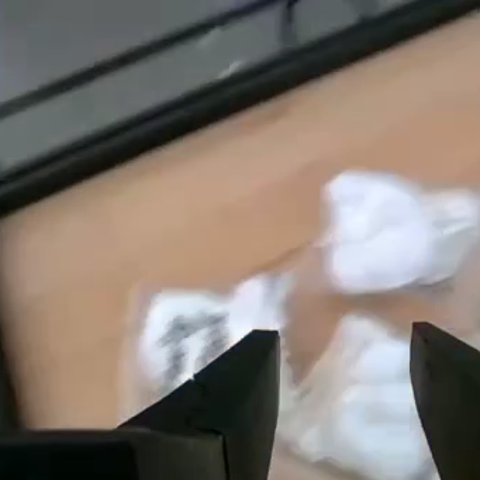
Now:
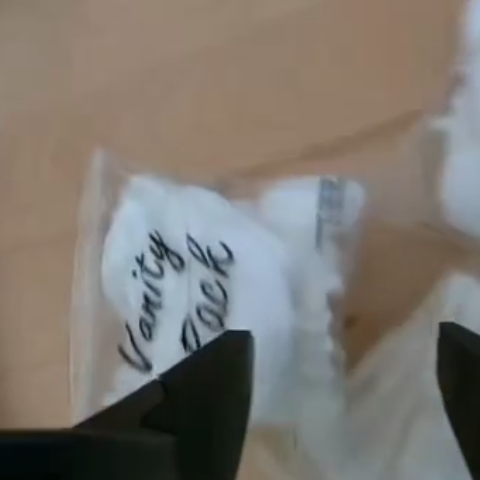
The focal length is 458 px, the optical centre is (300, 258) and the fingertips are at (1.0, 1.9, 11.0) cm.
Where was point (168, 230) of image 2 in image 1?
[184, 313]
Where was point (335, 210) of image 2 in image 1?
[273, 289]
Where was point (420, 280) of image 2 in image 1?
[328, 324]
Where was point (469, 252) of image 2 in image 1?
[351, 303]
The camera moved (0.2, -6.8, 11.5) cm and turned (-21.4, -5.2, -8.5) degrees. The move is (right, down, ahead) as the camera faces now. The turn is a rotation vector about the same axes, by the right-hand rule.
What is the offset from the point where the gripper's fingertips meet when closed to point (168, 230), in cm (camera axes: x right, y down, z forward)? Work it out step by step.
In image 1: (184, 313)
Lens distortion: small
Without the rotation = (184, 313) rotated by (21.4, 5.2, 8.5) degrees = (231, 125)
Parallax in y = 125 - 230 = -105 px
Pixels from centre = 125 - 258 = -133 px
Depth = (focal length × move down - pixels from centre × move ahead) / parallax = (458 × (-6.8) - (-133) × 11.5) / (-105) = (-3114.4 - (-1529.5)) / (-105) = -1584.9 / (-105) = 15.1 cm
Right of the camera = (x - centre x) × depth / focal length = (168 - 300) × 15.1 / 458 = -4.4 cm
Down from the camera = (y - centre y) × depth / focal length = (230 - 258) × 15.1 / 458 = -0.9 cm
From the fingertips = (right, down, depth) - fingertips = (-4.4, -0.9, 15.1) - (1.0, 1.9, 11.0) = (-5.4, -2.8, 4.1) cm
Between the fingers? no
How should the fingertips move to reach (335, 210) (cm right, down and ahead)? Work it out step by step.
In image 1: (273, 289)
Lens distortion: small
Without the rotation = (273, 289) rotated by (21.4, 5.2, 8.5) degrees = (323, 113)
Parallax in y = 113 - 210 = -97 px
Pixels from centre = 113 - 258 = -145 px
Depth = (focal length × move down - pixels from centre × move ahead) / parallax = (458 × (-6.8) - (-145) × 11.5) / (-97) = (-3114.4 - (-1667.5)) / (-97) = -1446.9 / (-97) = 14.9 cm
Right of the camera = (x - centre x) × depth / focal length = (335 - 300) × 14.9 / 458 = 1.1 cm
Down from the camera = (y - centre y) × depth / focal length = (210 - 258) × 14.9 / 458 = -1.6 cm
From the fingertips = (right, down, depth) - fingertips = (1.1, -1.6, 14.9) - (1.0, 1.9, 11.0) = (0.1, -3.5, 3.9) cm
Between the fingers? no
